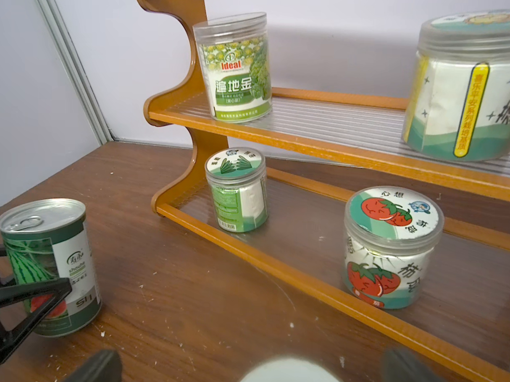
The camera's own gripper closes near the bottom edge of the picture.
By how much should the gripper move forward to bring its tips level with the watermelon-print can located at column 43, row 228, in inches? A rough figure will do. 7
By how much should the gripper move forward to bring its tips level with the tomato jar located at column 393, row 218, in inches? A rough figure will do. 6
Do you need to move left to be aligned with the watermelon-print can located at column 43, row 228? Yes
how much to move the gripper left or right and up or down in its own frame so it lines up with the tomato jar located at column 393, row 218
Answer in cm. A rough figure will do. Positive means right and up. [14, -4]
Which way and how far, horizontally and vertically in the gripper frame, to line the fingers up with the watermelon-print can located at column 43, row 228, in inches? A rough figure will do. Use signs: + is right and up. [-8, -2]
